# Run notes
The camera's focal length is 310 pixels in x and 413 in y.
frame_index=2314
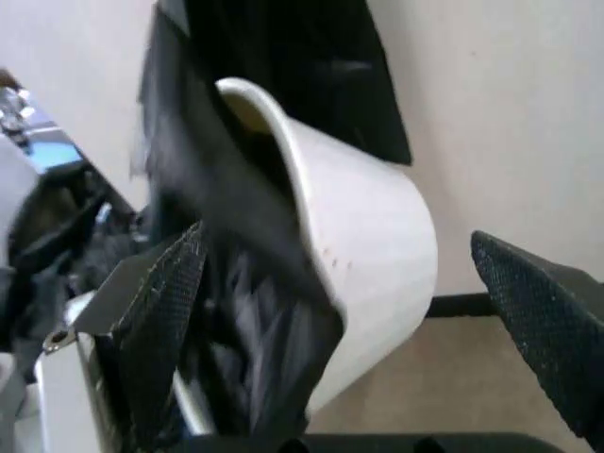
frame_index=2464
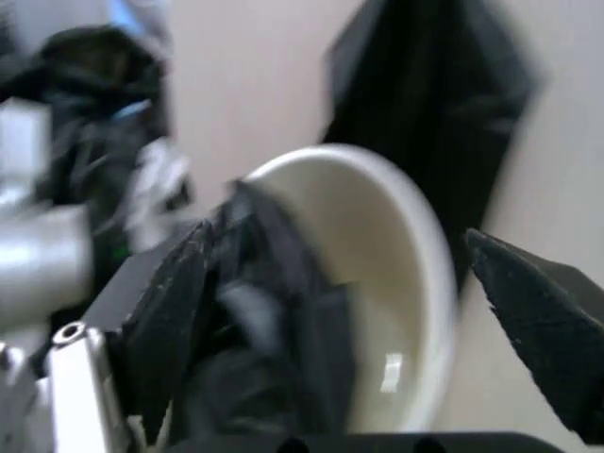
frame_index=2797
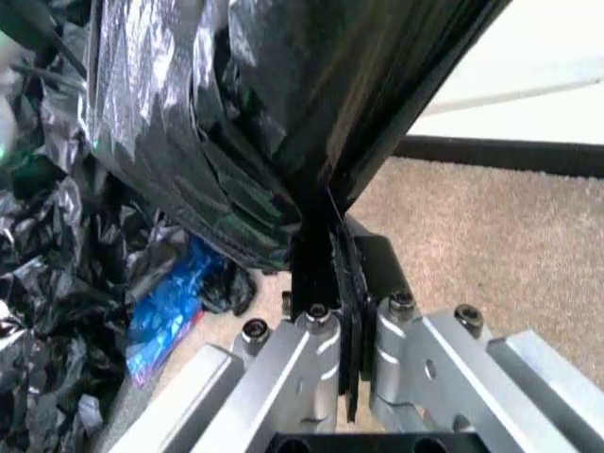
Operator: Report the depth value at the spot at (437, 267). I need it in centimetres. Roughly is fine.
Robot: 54 cm
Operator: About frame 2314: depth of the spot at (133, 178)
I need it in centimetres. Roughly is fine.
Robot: 72 cm
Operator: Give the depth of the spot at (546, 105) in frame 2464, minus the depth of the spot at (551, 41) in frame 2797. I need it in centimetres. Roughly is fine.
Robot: -10 cm
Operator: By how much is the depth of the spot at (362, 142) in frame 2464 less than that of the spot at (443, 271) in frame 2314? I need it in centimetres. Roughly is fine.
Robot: 22 cm
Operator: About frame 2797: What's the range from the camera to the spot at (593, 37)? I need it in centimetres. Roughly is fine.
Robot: 39 cm
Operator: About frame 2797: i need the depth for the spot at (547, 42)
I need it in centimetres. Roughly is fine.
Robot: 42 cm
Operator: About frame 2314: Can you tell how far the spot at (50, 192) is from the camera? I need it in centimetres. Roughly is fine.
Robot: 107 cm
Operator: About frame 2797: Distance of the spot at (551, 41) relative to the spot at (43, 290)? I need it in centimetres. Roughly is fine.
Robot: 108 cm
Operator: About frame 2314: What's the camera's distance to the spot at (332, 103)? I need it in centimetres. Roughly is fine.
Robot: 40 cm
